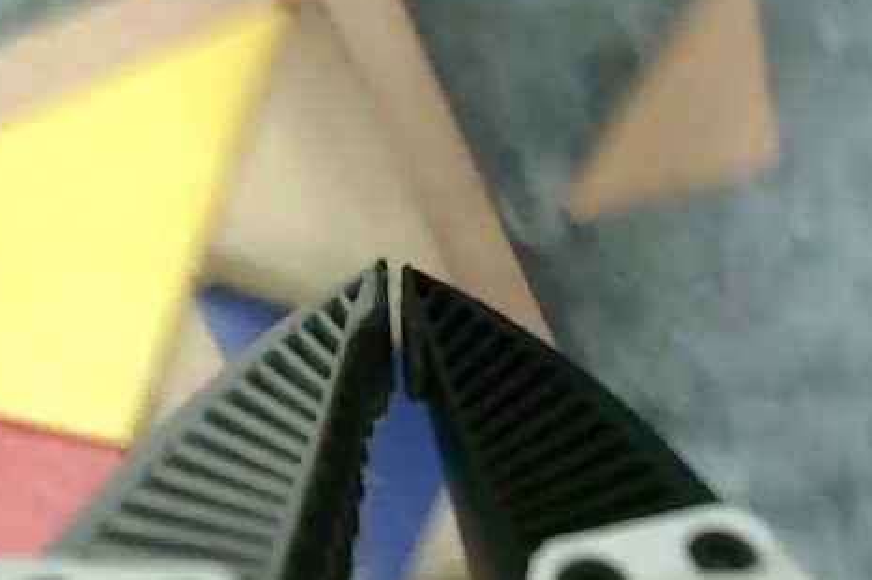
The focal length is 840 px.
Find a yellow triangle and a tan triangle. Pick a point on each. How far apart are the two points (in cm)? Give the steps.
Yellow triangle: at (53, 241), depth ~ 12.4 cm
Tan triangle: at (688, 109), depth ~ 12.7 cm
Offset in the image plane ~ 9.6 cm
Depth offset = 12.7 - 12.4 = 0.3 cm
Straight-line distance = sqrt(offset in the image plane**2 + depth offset**2) = sqrt(9.6**2 + 0.3**2) = 9.6 cm
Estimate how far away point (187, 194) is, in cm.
12.5
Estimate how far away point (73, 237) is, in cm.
12.4
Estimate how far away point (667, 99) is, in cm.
12.6
